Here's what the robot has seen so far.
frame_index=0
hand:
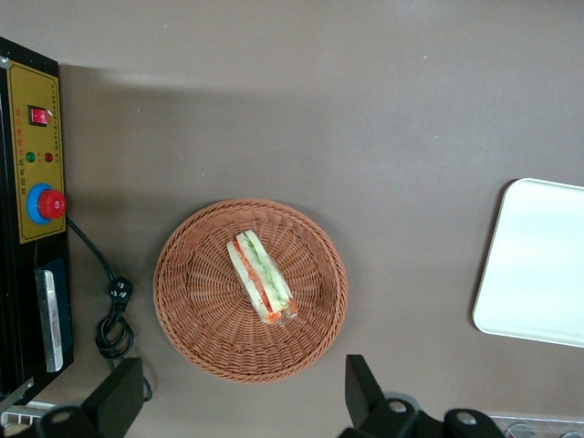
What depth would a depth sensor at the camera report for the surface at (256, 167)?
Around 563 mm.
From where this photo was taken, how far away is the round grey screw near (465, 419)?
The camera is 96 mm from the round grey screw near (465, 419).
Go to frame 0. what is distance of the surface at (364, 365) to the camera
The surface at (364, 365) sits about 134 mm away.
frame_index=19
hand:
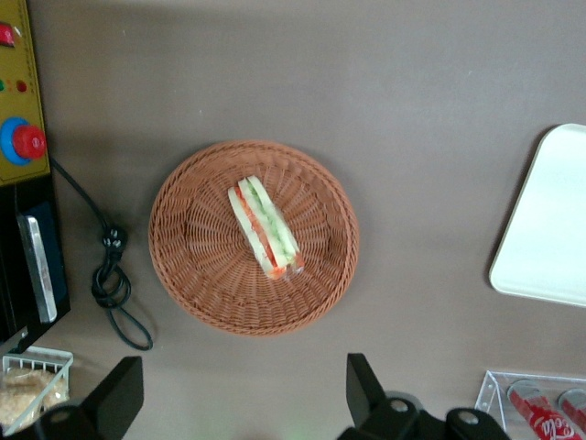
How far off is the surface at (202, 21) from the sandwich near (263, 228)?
Somewhere around 284 mm.
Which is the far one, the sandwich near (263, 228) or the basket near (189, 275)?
My answer is the basket.
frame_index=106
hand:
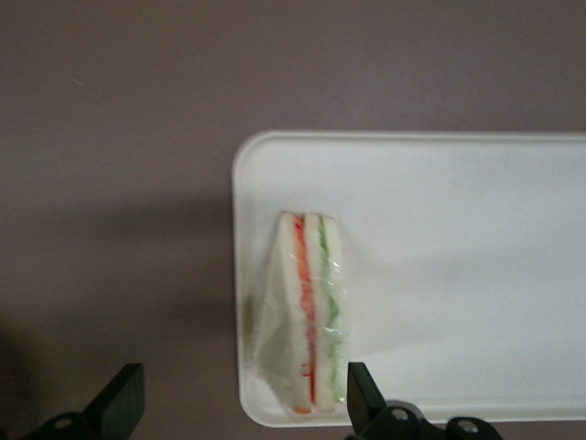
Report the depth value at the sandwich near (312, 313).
Approximately 263 mm.
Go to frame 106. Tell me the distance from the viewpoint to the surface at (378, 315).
I'd estimate 321 mm.
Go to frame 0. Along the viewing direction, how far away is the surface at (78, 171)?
Estimated at 562 mm.
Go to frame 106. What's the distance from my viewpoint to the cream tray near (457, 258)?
Roughly 314 mm.
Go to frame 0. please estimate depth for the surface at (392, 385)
Its depth is about 624 mm.
